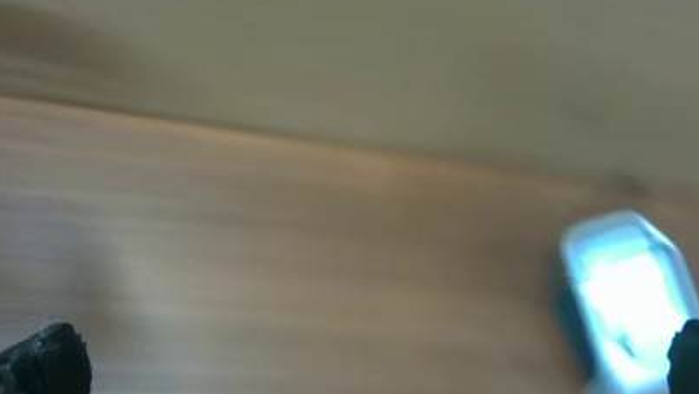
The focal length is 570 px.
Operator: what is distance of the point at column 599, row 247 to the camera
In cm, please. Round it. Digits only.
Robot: 42
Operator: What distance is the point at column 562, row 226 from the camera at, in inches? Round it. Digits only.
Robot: 21
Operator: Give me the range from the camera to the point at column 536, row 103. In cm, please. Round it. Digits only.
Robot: 48
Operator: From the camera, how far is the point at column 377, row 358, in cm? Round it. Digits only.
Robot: 46
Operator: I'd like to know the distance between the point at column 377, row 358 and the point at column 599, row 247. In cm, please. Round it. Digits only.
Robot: 19
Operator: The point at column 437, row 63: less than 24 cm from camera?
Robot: nope
